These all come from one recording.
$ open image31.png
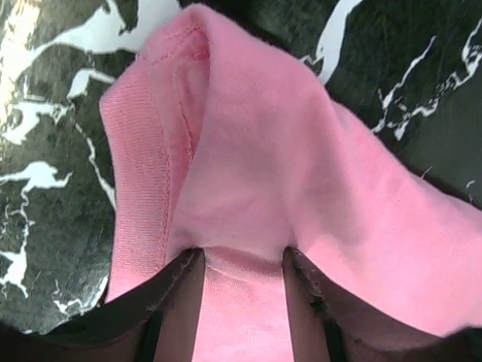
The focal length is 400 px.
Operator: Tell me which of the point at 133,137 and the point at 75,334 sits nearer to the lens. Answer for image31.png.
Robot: the point at 75,334
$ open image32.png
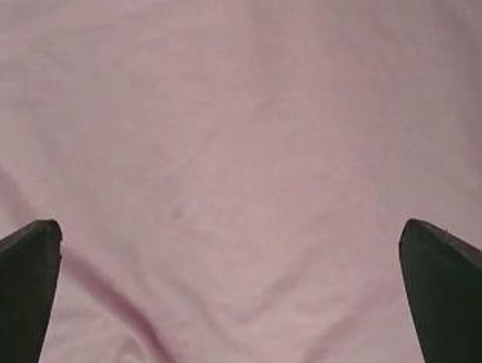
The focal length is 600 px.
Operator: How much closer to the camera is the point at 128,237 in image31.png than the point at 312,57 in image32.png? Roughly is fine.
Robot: 9 inches
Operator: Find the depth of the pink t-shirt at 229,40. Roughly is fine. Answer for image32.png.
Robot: ~15 inches
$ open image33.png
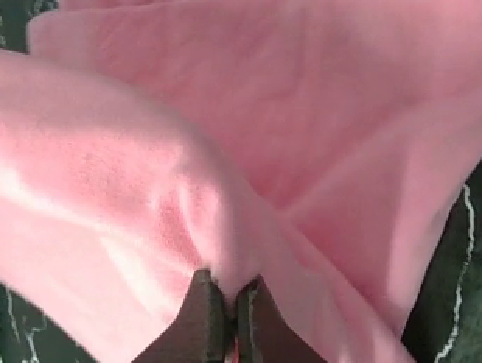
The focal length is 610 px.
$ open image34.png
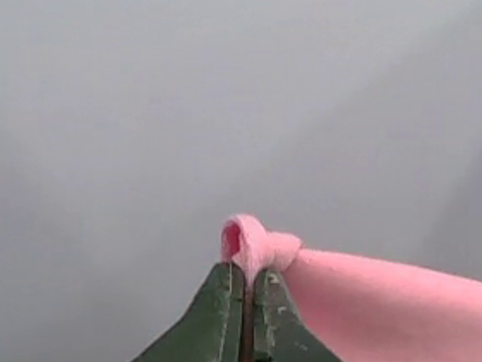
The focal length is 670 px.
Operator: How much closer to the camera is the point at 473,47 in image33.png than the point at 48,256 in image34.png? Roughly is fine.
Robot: 27 inches
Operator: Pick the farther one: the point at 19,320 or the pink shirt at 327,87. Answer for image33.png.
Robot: the point at 19,320
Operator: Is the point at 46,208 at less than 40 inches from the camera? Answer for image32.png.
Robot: yes
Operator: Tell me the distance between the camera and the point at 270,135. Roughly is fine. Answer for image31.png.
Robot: ~5 inches
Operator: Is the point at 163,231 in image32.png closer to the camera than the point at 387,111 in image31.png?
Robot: no
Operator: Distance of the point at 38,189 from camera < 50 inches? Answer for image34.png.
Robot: yes
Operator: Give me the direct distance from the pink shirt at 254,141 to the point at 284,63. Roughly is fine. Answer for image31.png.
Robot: ~1 inch
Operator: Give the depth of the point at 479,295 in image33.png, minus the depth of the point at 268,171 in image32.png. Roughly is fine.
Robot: -7 inches
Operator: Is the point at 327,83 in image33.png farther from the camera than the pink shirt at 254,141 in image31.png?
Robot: yes
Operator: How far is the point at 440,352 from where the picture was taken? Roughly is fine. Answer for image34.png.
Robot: ~7 inches
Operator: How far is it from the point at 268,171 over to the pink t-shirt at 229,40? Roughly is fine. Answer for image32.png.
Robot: ~3 inches
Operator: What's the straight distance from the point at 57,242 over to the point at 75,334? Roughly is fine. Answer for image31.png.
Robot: ~3 inches
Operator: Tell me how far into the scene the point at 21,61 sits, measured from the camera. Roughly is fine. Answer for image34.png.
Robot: ~30 inches
